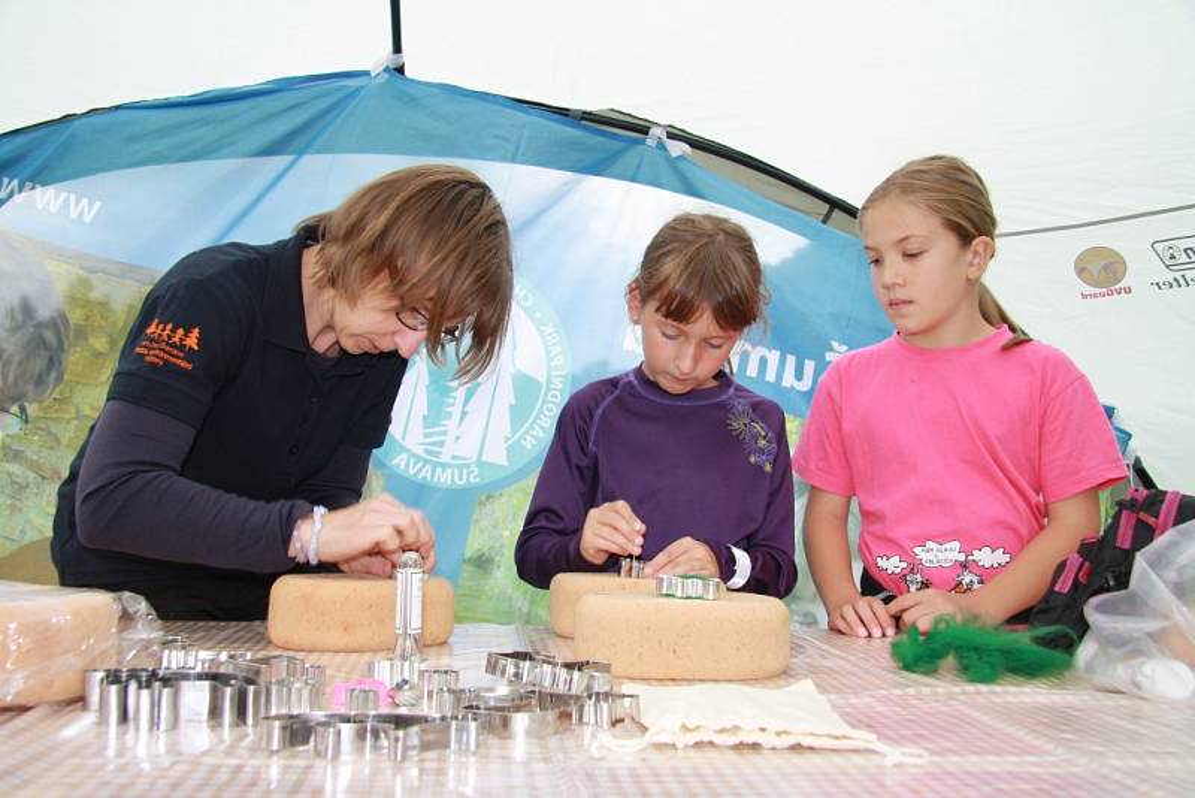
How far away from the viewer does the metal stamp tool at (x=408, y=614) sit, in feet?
5.2 ft

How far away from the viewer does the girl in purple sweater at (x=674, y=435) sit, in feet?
7.3 ft

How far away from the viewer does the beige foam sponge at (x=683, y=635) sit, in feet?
5.2 ft

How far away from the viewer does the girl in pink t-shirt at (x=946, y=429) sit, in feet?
7.2 ft

